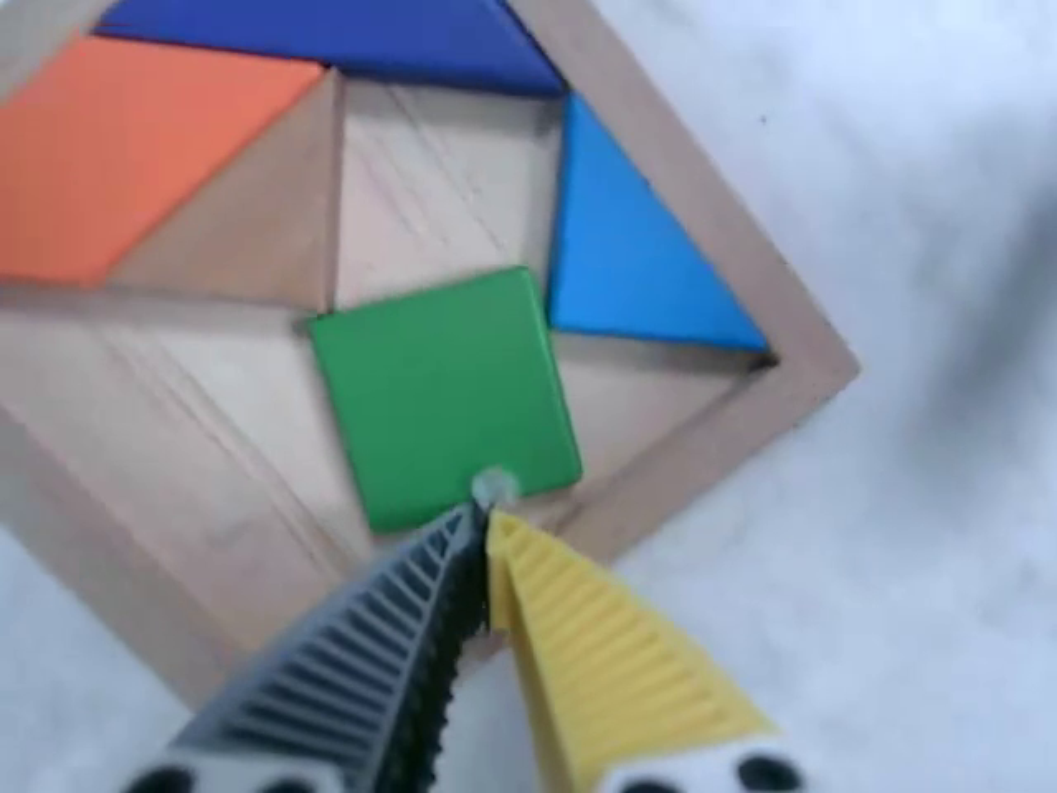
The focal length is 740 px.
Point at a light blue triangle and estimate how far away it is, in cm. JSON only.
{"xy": [636, 248], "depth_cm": 11.2}
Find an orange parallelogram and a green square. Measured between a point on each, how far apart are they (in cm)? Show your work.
Orange parallelogram: pixel (134, 149), depth ~ 10.7 cm
Green square: pixel (448, 398), depth ~ 12.1 cm
Offset in the image plane ~ 5.6 cm
Depth offset = 12.1 - 10.7 = 1.4 cm
Distance = sqrt(offset in the image plane**2 + depth offset**2) = sqrt(5.6**2 + 1.4**2) = 5.8 cm
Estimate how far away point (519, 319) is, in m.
0.118
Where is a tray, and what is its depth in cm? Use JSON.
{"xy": [735, 248], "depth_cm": 11.4}
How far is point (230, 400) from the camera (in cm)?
12.4
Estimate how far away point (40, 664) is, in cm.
13.6
